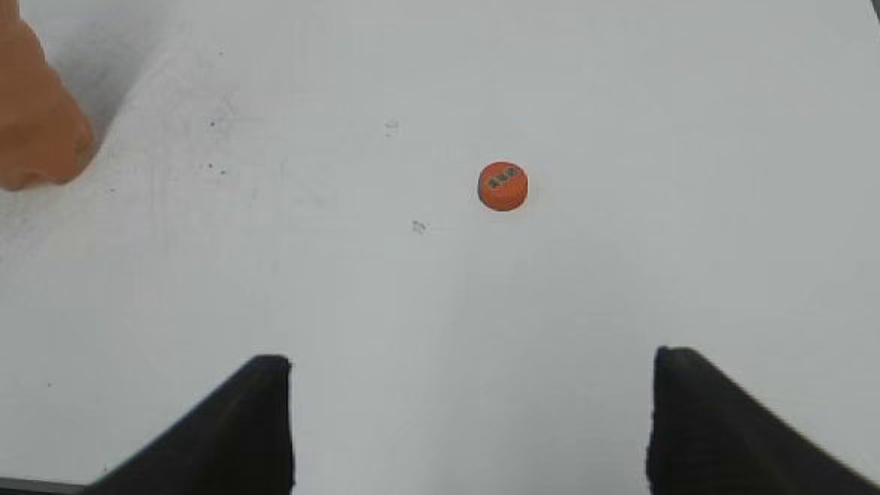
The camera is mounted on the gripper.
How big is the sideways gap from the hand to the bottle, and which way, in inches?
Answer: 9.0 inches to the left
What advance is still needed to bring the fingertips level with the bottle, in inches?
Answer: 11.9 inches
